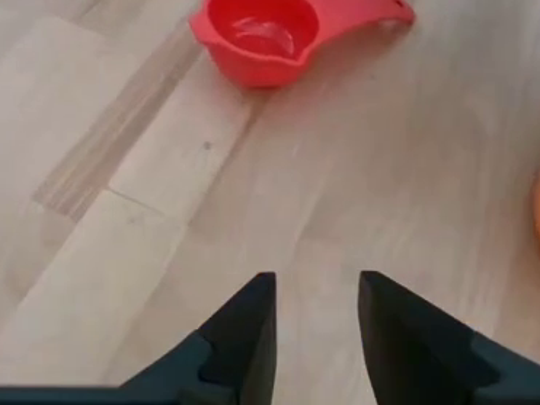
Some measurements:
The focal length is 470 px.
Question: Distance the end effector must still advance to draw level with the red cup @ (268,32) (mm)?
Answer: about 175 millimetres

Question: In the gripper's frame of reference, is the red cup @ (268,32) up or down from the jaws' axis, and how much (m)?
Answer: 0.056 metres up

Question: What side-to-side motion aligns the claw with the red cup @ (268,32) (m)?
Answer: 0.011 metres left

